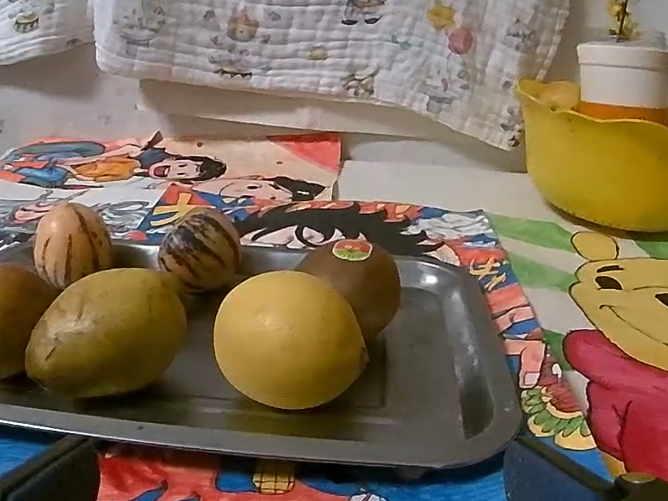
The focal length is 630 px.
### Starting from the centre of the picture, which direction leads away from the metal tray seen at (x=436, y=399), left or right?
Left

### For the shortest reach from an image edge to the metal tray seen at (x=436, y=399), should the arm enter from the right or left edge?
Right

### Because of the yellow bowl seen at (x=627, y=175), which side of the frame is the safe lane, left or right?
Left

